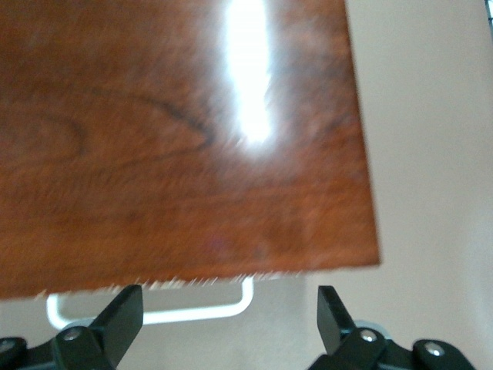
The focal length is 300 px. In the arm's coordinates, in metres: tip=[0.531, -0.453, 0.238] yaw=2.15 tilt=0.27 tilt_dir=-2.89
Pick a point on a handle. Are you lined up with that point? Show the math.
Handle: pixel (58, 321)
Spot straight below the gripper: (229, 289)
Offset right in the picture ~ -0.144 m
Offset up in the picture ~ -0.034 m
Picture right, in the arm's axes = (cos(yaw), sin(yaw)) = (cos(2.15), sin(2.15)) = (-0.547, 0.837)
Picture up, in the arm's axes = (-sin(yaw), cos(yaw)) = (-0.837, -0.547)
Move = offset right * picture right + offset up * picture up = -0.144 * (-0.547, 0.837) + (-0.034) * (-0.837, -0.547) = (0.107, -0.102) m
New position = tip + move = (0.531, -0.453) + (0.107, -0.102) = (0.638, -0.555) m
Distance to move = sqrt(0.107**2 + (-0.102)**2) = 0.148 m
Lined up (within 0.02 m)? 0.148 >= 0.02, so no
